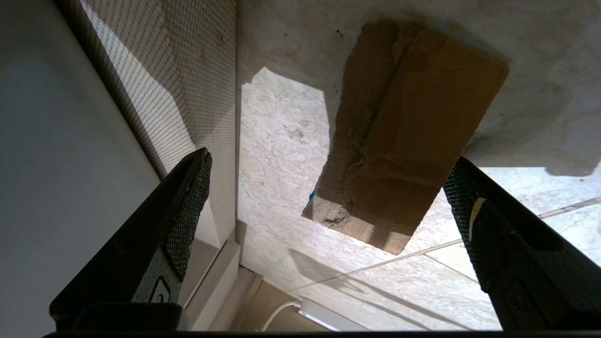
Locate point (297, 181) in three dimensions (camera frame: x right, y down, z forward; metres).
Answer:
(-0.003, 0.008, 0.172)

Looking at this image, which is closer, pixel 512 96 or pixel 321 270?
pixel 512 96

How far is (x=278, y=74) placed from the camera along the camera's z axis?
110mm

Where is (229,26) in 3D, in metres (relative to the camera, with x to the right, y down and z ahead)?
(-0.024, -0.046, 0.099)

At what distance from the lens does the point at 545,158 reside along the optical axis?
90mm

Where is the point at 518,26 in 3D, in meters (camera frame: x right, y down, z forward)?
(0.048, -0.032, 0.067)

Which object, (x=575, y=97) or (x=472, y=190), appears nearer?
(x=575, y=97)

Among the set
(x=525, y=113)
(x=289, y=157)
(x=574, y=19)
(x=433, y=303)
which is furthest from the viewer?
(x=433, y=303)

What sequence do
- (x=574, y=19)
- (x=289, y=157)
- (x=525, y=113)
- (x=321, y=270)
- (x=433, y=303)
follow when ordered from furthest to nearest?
(x=321, y=270), (x=433, y=303), (x=289, y=157), (x=525, y=113), (x=574, y=19)

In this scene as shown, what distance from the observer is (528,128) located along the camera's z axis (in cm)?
8.5

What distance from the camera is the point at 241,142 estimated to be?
0.159 meters

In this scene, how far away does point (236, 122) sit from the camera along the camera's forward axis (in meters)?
0.146

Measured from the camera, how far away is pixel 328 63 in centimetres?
9.7

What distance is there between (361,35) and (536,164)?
67 millimetres

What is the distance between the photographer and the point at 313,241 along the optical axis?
24.0 centimetres

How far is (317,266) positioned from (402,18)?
249 millimetres

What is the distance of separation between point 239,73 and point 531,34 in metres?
0.092

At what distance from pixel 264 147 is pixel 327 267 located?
0.537 feet

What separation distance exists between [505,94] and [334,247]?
17.0cm

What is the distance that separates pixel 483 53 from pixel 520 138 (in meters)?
0.030

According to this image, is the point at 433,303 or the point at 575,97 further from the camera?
the point at 433,303

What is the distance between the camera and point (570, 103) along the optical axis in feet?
0.245

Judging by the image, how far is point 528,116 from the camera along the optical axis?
8.3 cm
